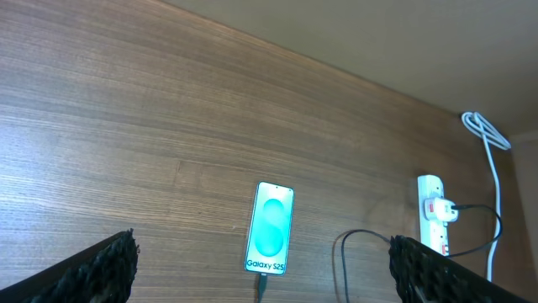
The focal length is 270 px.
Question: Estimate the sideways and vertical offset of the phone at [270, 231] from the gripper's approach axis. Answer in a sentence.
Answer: It's 0.1 centimeters to the right and 24.9 centimeters down in the gripper's frame.

